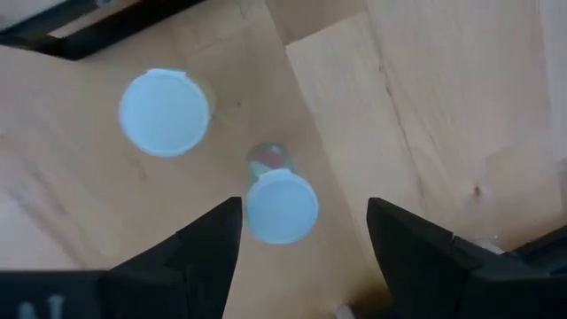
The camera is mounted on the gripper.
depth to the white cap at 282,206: 0.10 m.
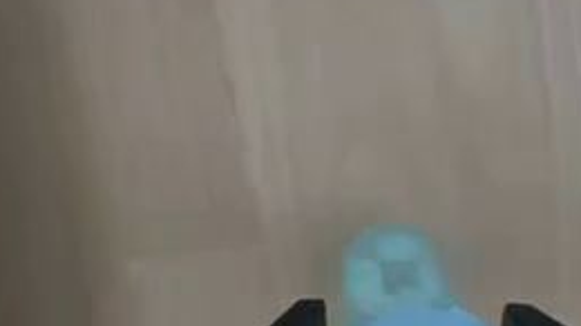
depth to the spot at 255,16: 0.17 m.
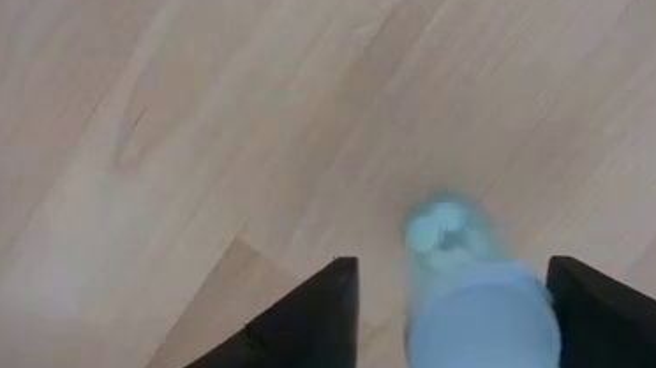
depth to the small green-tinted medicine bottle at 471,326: 0.09 m.
